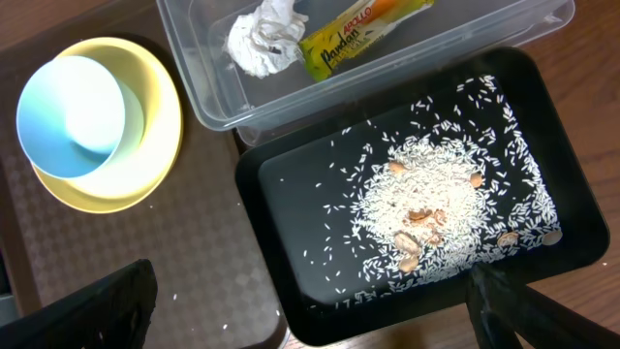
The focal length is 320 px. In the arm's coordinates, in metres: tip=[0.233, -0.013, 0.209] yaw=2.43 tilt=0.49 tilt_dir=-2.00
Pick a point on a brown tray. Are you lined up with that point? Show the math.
Brown tray: at (184, 229)
Going straight down, the gripper lands at: (340, 217)
Offset right in the picture ≈ -0.166 m
Offset up in the picture ≈ -0.016 m
Picture right, in the arm's axes = (cos(yaw), sin(yaw)) = (cos(2.43), sin(2.43)) = (-0.757, 0.653)
Picture up, in the arm's axes = (-sin(yaw), cos(yaw)) = (-0.653, -0.757)
Move = offset right * picture right + offset up * picture up = -0.166 * (-0.757, 0.653) + (-0.016) * (-0.653, -0.757) = (0.136, -0.096) m
Target = tip + move = (0.233, -0.013) + (0.136, -0.096) = (0.369, -0.109) m
Distance to move = sqrt(0.136^2 + (-0.096)^2) = 0.166 m
Lined up (within 0.02 m)? 0.166 >= 0.02, so no
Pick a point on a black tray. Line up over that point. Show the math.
Black tray: at (320, 328)
Going straight down, the gripper lands at: (340, 217)
Offset right in the picture ≈ -0.018 m
Offset up in the picture ≈ -0.104 m
Picture right, in the arm's axes = (cos(yaw), sin(yaw)) = (cos(2.43), sin(2.43)) = (-0.757, 0.653)
Picture up, in the arm's axes = (-sin(yaw), cos(yaw)) = (-0.653, -0.757)
Move = offset right * picture right + offset up * picture up = -0.018 * (-0.757, 0.653) + (-0.104) * (-0.653, -0.757) = (0.082, 0.067) m
Target = tip + move = (0.233, -0.013) + (0.082, 0.067) = (0.315, 0.054) m
Distance to move = sqrt(0.082^2 + 0.067^2) = 0.106 m
Lined up already (within 0.02 m)? 0.106 >= 0.02, so no
